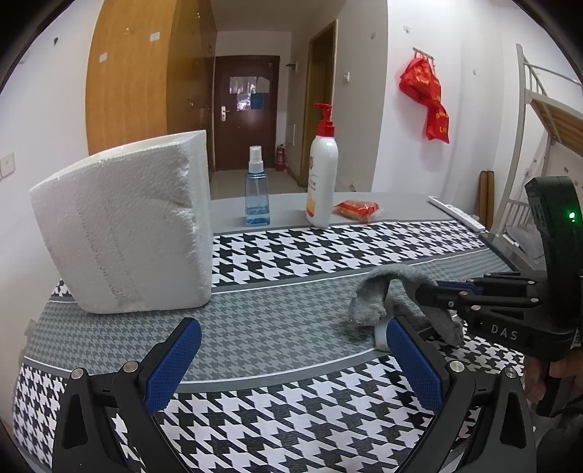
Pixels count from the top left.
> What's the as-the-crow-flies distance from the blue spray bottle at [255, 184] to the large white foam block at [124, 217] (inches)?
approx 8.6 inches
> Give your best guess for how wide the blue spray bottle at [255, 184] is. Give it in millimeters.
35 millimeters, roughly.
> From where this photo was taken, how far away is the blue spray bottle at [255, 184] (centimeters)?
33.0 centimeters from the camera.
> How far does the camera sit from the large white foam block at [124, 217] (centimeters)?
Somewhere near 13.9 centimeters.
